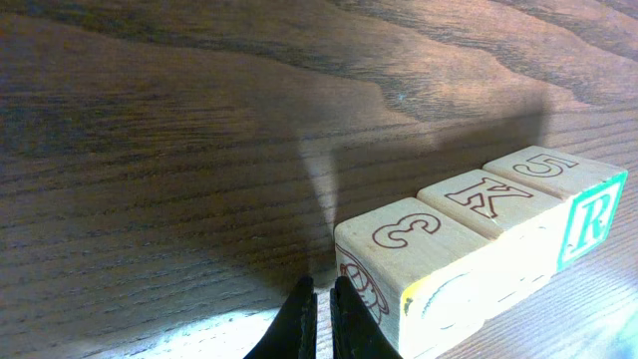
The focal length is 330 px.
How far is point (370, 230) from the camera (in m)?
0.089
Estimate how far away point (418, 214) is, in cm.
9.3
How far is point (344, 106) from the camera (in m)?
0.082
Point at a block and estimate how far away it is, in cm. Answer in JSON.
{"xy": [583, 180], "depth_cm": 9.9}
